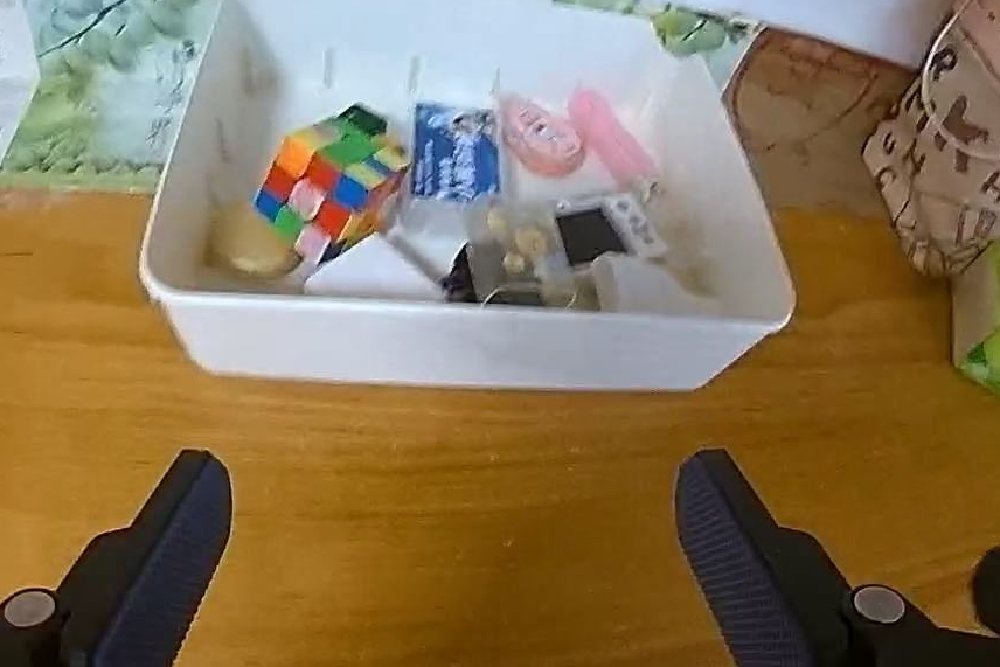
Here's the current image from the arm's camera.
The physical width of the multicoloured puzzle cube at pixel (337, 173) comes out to 8.2cm.
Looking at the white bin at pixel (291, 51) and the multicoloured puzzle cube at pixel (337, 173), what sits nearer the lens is the multicoloured puzzle cube.
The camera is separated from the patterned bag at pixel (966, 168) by 42.2cm.
